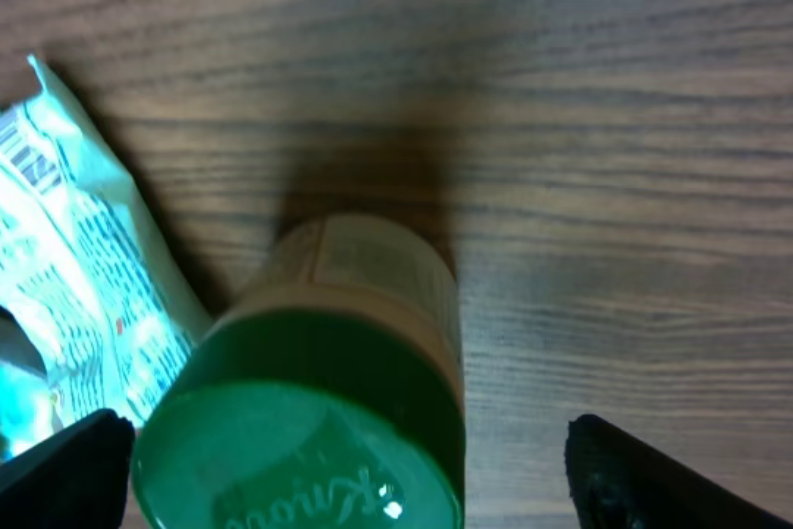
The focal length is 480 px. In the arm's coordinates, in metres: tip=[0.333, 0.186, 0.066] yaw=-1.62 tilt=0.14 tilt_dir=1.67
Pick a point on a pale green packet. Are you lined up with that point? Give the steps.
Pale green packet: pixel (28, 210)
Where the gripper would land: (357, 437)
Error right in the image ≈ -0.113 m
Error up in the image ≈ 0.021 m
Image right, in the arm's axes = (cos(yaw), sin(yaw)) = (cos(-1.62), sin(-1.62)) = (-0.049, -0.999)
Image up, in the arm's axes = (-sin(yaw), cos(yaw)) = (0.999, -0.049)
Move = error right × image right + error up × image up = -0.113 × (-0.049, -0.999) + 0.021 × (0.999, -0.049) = (0.027, 0.112) m
Target = tip + move = (0.333, 0.186) + (0.027, 0.112) = (0.360, 0.298) m
Length of the move = √(0.027² + 0.112²) = 0.115 m
Lined up (within 0.02 m)? 0.115 ≥ 0.02, so no
